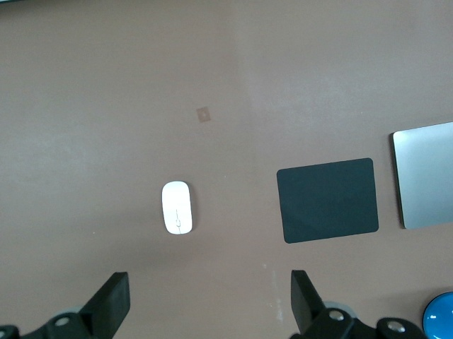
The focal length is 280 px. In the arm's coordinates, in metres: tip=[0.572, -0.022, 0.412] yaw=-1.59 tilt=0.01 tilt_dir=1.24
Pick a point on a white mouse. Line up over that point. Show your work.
White mouse: pixel (177, 208)
Spot straight below the gripper: (225, 185)
Gap right in the picture: about -0.101 m
Gap up in the picture: about -0.047 m
Picture right, in the arm's axes = (cos(yaw), sin(yaw)) = (cos(-1.59), sin(-1.59)) = (-0.019, -1.000)
Picture up, in the arm's axes = (-sin(yaw), cos(yaw)) = (1.000, -0.019)
Move = gap right * picture right + gap up * picture up = -0.101 * (-0.019, -1.000) + (-0.047) * (1.000, -0.019) = (-0.045, 0.102) m
New position = tip + move = (0.572, -0.022) + (-0.045, 0.102) = (0.527, 0.080) m
Distance to move = sqrt((-0.045)^2 + 0.102^2) = 0.111 m
Lined up before moving (within 0.02 m)? 0.111 >= 0.02, so no
